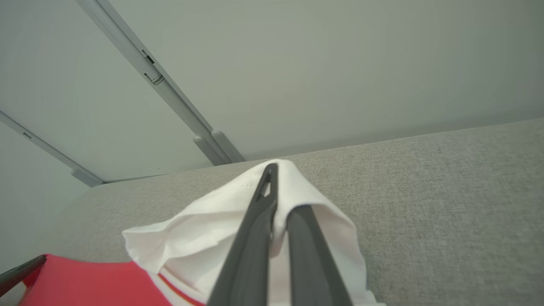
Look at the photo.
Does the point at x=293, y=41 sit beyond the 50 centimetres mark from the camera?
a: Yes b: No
b
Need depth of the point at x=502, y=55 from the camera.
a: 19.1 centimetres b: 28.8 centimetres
b
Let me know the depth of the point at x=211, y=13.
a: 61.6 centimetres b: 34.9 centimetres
b
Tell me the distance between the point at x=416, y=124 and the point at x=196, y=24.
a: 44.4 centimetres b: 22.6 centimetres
a
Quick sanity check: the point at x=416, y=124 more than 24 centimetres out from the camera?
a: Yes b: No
a
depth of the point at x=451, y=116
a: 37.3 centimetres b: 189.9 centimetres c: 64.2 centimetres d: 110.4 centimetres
a
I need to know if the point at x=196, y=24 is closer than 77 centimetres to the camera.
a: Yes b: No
a
